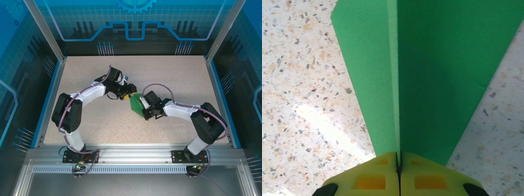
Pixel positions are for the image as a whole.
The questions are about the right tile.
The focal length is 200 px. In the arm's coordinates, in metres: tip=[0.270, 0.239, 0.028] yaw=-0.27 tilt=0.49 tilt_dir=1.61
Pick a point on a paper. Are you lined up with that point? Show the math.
Paper: pixel (451, 58)
Spot straight below the gripper: (404, 151)
Offset right in the picture ≈ 0.026 m
Offset up in the picture ≈ 0.052 m
Picture right, in the arm's axes = (cos(yaw), sin(yaw)) = (cos(-0.27), sin(-0.27)) = (0.964, -0.267)
Picture up, in the arm's axes = (-sin(yaw), cos(yaw)) = (0.267, 0.964)
Move = offset right × picture right + offset up × picture up = 0.026 × (0.964, -0.267) + 0.052 × (0.267, 0.964) = (0.039, 0.043) m
Target = tip + move = (0.270, 0.239) + (0.039, 0.043) = (0.309, 0.282) m
Length of the move = √(0.039² + 0.043²) = 0.058 m
Lined up (within 0.02 m)? 0.058 ≥ 0.02, so no
